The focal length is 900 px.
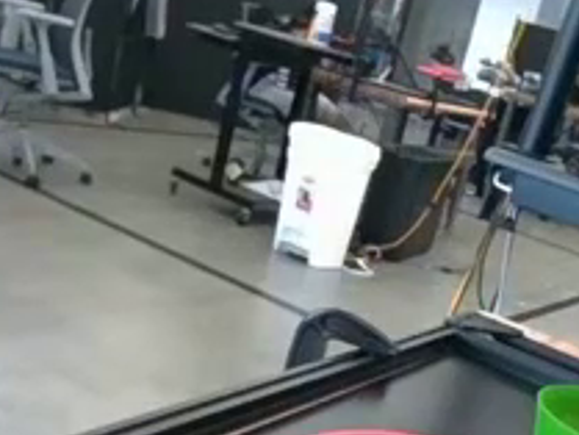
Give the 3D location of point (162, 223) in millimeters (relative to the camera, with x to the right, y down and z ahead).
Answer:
(-568, 39, 4265)

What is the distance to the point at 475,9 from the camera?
519.7 centimetres

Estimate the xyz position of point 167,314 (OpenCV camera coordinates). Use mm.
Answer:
(-413, 344, 3185)

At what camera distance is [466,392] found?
744 mm

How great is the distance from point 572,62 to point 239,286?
8.341 feet

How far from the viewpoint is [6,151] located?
15.419ft

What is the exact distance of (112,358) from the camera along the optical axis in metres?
2.731

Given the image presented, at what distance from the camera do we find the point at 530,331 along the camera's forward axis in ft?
2.882

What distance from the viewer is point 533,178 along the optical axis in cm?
113.5

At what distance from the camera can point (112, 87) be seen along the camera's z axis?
5.380 metres

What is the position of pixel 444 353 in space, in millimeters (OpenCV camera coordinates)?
(146, 128, 826)

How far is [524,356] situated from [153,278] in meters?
2.766

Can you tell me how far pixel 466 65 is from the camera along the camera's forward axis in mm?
5197

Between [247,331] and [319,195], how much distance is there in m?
1.126

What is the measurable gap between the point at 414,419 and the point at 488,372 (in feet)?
0.556

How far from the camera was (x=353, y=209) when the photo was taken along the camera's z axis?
4.083 metres

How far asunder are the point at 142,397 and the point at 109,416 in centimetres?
15.6
